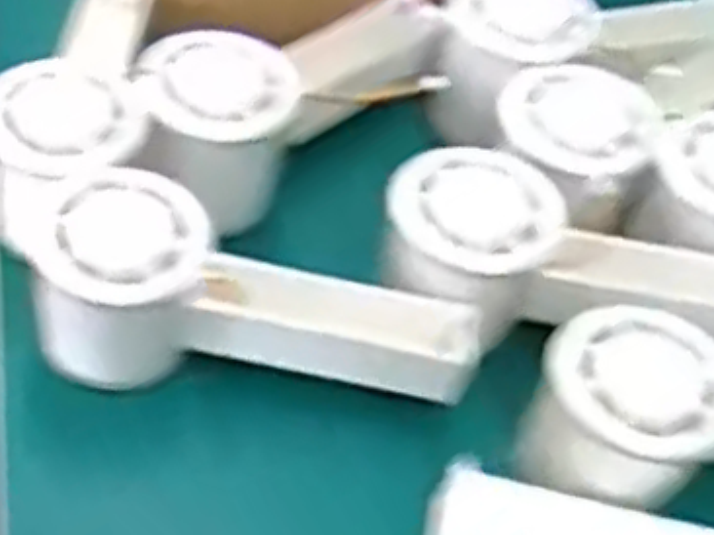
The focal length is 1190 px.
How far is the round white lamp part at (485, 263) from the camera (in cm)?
42.8
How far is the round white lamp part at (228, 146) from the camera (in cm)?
44.7
